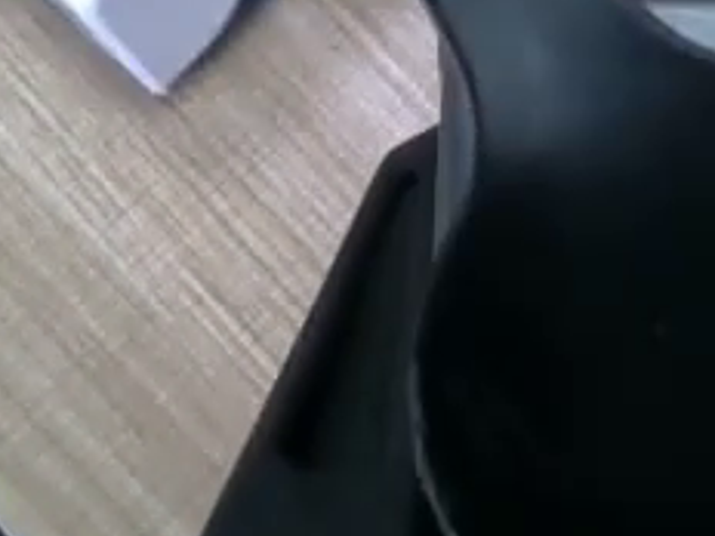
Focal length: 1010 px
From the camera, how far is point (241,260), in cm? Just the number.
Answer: 23.3
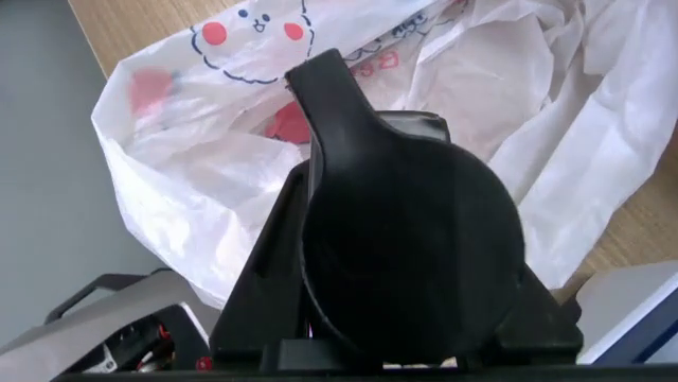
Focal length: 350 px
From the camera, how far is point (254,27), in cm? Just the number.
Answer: 17.9
